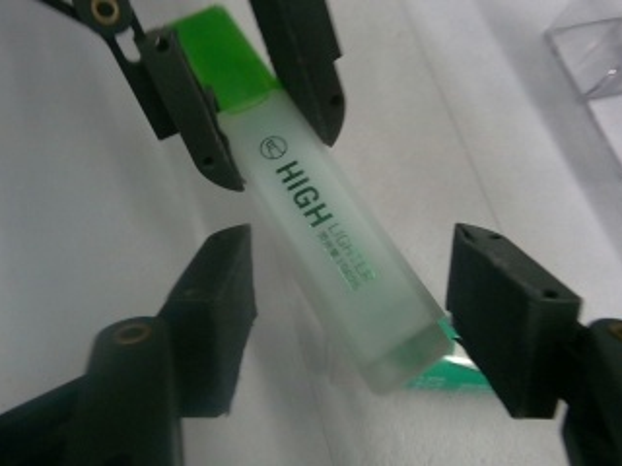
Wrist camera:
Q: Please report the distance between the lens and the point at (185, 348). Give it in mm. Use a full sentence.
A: The range from the camera to the point at (185, 348) is 69 mm.
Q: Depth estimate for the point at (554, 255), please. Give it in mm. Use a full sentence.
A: The z-distance from the camera to the point at (554, 255) is 172 mm.
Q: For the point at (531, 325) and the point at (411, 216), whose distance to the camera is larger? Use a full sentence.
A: Of the point at (531, 325) and the point at (411, 216), the one with the larger depth is the point at (411, 216).
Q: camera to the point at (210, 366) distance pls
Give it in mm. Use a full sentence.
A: Looking through the camera, the point at (210, 366) is about 69 mm away.
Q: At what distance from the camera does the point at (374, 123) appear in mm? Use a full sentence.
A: The camera's distance to the point at (374, 123) comes out to 183 mm.
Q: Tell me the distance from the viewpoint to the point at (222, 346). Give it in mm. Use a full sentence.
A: Judging by eye, the point at (222, 346) is 71 mm from the camera.
